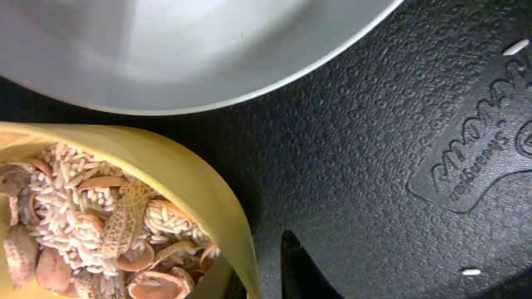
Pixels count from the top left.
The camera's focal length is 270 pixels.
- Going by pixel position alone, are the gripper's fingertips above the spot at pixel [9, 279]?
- Yes.
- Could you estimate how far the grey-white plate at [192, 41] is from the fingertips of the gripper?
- The grey-white plate at [192, 41] is 7.6 cm away.
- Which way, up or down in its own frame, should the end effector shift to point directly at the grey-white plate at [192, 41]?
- Move the gripper up.
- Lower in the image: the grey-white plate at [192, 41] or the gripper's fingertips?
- The gripper's fingertips are lower in the image.
